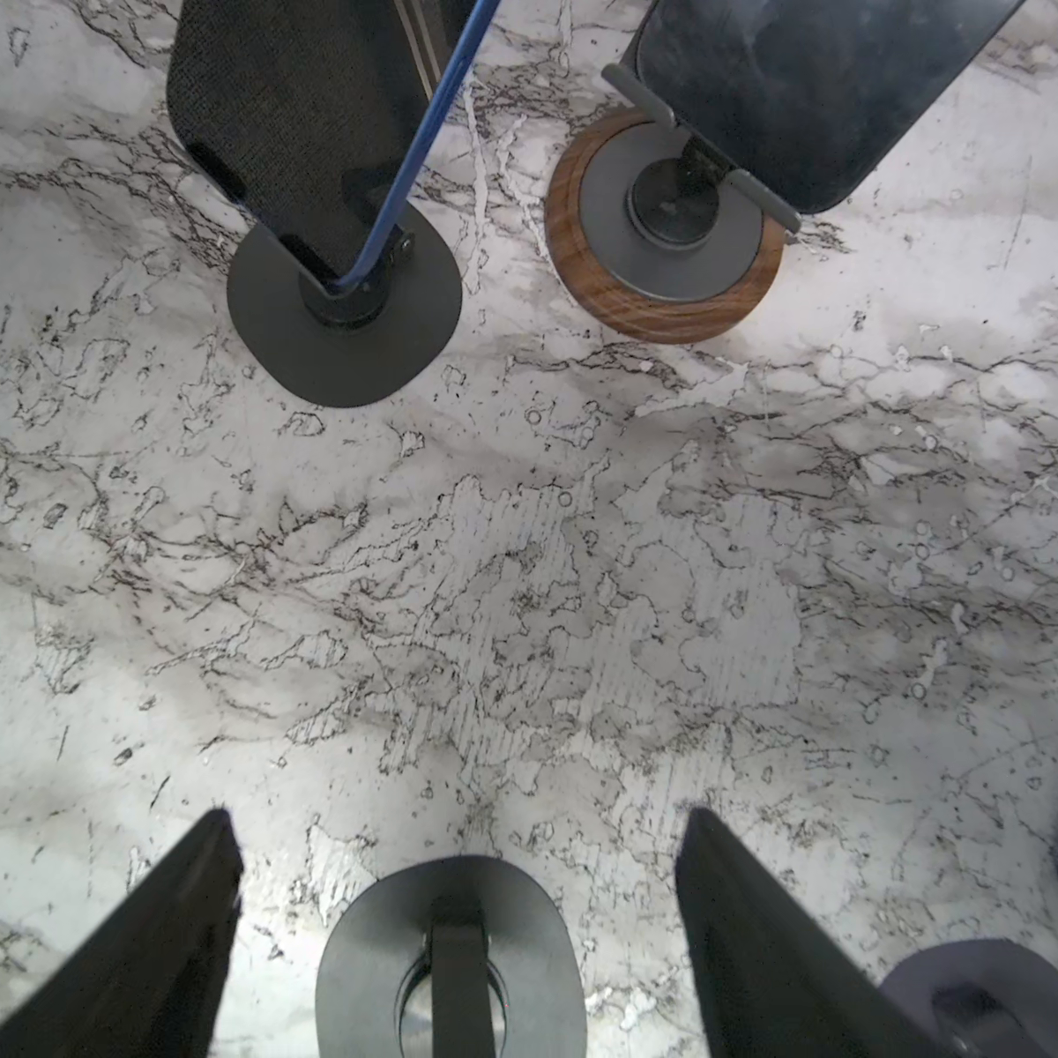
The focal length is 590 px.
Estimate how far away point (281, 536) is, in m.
0.211
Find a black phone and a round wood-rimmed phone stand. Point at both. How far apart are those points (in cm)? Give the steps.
Black phone: at (803, 82), depth ≈ 15.4 cm
Round wood-rimmed phone stand: at (710, 280), depth ≈ 22.7 cm
Gap in the image plane ≈ 2.2 cm
Depth gap = 22.7 - 15.4 = 7.3 cm
Total distance = √(gap in the image plane² + depth gap²) = √(2.2² + 7.3²) = 7.6 cm
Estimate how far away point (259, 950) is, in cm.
18.7
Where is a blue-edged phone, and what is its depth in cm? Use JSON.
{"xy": [309, 90], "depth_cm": 14.2}
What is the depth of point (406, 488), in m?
0.216
